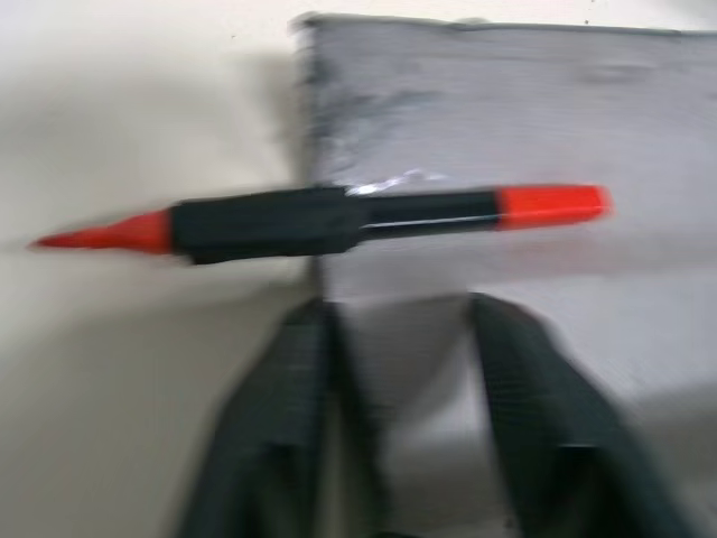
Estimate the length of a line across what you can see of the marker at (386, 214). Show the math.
Physical size ≈ 14.2 cm
Edges: (37, 247), (606, 194)
Size in pixels = √((606 − 37)² + (247 − 194)²) = 571 px
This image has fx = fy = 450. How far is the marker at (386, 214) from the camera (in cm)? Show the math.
Depth = focal length × physical size / size in pixels = 450 × 14.2 / 571 = 11.2 cm
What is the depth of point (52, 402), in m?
0.096
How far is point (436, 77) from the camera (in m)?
0.122
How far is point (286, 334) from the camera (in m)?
0.088
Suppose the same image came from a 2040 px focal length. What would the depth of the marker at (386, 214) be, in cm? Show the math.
Depth = focal length × physical size / size in pixels = 2040 × 14.2 / 571 = 50.7 cm
